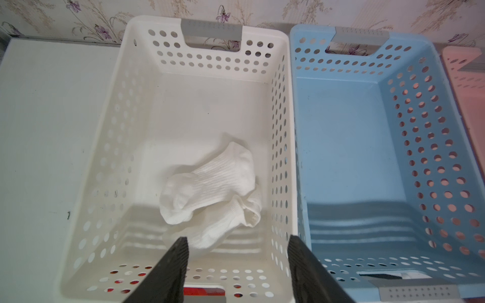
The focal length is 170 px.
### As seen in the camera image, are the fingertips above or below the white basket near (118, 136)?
below

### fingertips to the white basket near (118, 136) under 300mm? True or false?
true

